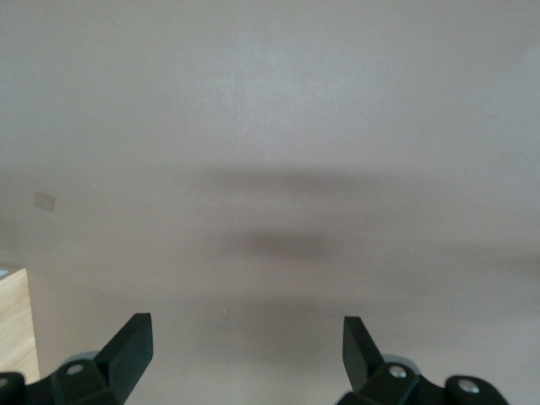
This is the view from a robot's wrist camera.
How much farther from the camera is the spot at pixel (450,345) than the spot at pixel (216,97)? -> approximately 70 mm
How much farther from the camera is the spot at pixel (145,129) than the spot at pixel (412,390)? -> approximately 338 mm
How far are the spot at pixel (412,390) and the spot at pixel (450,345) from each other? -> approximately 484 mm
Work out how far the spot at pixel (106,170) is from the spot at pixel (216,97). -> approximately 184 mm
